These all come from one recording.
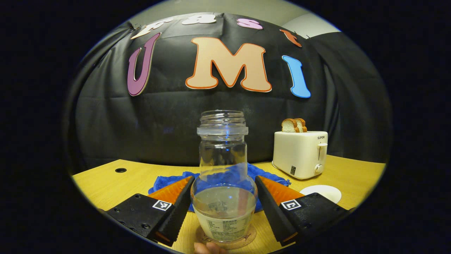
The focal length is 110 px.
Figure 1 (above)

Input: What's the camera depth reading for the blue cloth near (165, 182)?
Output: 32.0 centimetres
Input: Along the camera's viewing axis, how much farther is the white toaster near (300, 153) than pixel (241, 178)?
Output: 20.4 centimetres
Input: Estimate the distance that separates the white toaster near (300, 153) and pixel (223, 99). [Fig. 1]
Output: 38.7 centimetres
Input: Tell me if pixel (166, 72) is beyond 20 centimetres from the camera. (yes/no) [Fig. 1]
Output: Yes
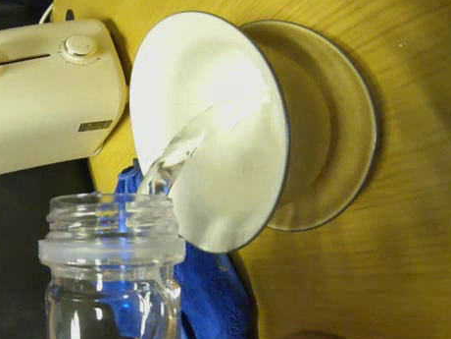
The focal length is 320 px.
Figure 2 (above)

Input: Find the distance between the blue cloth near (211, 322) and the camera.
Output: 22.9 centimetres
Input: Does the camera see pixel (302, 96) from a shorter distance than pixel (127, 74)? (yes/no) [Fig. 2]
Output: Yes
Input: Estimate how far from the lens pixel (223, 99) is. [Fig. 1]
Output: 47.4 centimetres
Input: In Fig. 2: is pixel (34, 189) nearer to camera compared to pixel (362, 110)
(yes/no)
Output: No
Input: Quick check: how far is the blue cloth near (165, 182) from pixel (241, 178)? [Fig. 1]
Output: 35.9 centimetres
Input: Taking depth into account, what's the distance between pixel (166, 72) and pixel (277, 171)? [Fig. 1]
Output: 70.2 centimetres
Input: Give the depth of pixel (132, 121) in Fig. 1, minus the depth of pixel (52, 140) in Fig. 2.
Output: 11.6 centimetres
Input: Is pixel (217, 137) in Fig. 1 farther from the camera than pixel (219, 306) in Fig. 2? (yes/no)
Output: No
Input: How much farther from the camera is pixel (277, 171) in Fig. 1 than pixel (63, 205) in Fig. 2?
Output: 32.3 centimetres
